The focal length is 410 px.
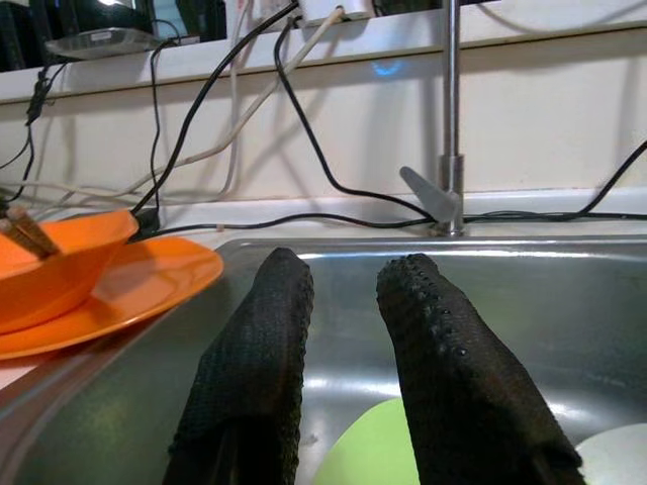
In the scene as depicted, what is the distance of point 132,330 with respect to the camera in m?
0.299

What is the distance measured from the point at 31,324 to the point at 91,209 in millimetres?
364

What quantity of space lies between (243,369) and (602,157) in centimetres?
51.6

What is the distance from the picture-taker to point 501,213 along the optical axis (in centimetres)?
48.0

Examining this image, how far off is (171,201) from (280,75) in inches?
11.24

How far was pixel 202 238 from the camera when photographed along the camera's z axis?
1.725 feet

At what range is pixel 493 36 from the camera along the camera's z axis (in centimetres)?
41.0

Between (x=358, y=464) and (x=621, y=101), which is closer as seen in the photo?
(x=358, y=464)

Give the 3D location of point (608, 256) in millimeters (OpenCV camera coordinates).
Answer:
(264, 22, 377)

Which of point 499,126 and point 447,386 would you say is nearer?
point 447,386

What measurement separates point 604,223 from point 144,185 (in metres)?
0.587

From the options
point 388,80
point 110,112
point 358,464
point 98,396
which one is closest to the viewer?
point 98,396

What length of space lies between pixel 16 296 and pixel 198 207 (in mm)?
328

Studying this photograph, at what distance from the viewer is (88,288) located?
319 mm

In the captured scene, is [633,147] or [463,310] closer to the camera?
[463,310]

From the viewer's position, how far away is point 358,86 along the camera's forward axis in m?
0.487

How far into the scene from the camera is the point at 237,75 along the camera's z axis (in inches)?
19.84

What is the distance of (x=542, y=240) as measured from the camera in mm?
407

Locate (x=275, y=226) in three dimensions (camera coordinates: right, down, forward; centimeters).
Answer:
(-6.9, -0.9, 54.8)

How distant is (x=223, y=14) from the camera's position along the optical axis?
1.760 feet

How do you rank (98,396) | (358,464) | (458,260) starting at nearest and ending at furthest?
(98,396), (358,464), (458,260)

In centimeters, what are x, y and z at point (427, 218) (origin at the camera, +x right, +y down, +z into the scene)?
(12.3, -1.8, 49.2)

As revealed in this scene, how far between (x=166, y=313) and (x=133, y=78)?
35.0 centimetres
